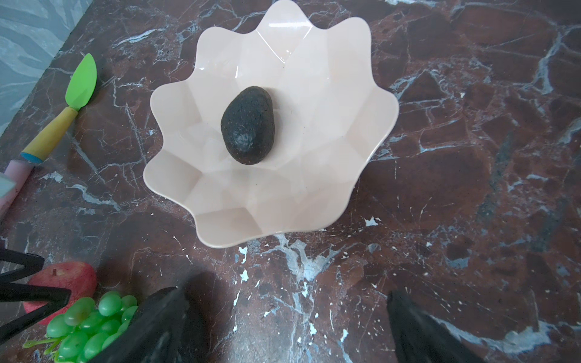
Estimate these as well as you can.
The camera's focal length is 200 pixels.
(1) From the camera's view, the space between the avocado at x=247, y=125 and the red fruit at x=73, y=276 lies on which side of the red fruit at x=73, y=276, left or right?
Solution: right
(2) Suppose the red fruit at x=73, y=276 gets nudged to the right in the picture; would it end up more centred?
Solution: yes
